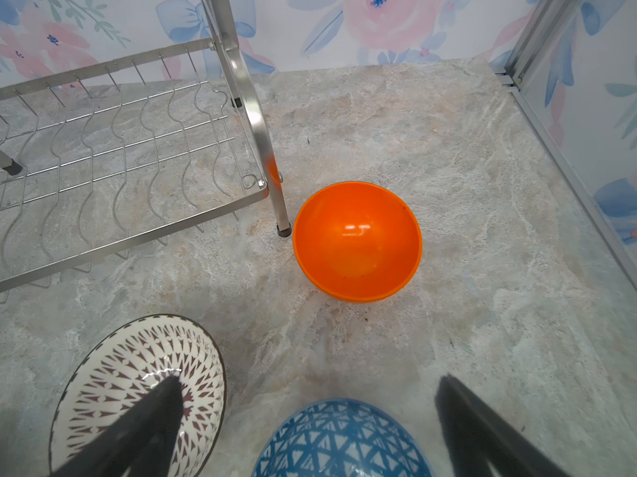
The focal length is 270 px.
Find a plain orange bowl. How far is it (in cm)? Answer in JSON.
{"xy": [358, 244], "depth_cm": 27.0}
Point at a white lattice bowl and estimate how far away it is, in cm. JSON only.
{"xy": [159, 346], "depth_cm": 23.0}
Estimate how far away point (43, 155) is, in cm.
37.4
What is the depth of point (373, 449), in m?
0.160
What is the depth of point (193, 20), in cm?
39.8
